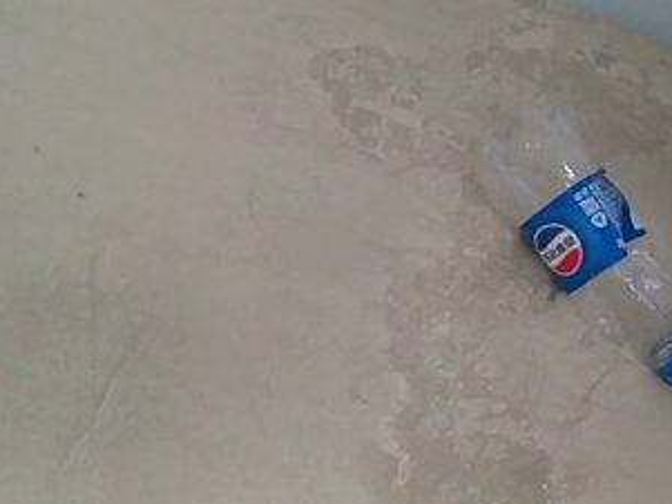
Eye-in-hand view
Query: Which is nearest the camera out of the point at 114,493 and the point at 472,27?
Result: point at 114,493
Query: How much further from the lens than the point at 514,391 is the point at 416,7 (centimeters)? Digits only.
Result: 13.0
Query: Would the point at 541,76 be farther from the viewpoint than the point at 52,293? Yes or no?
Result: Yes.
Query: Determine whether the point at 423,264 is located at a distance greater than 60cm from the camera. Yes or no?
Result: No.
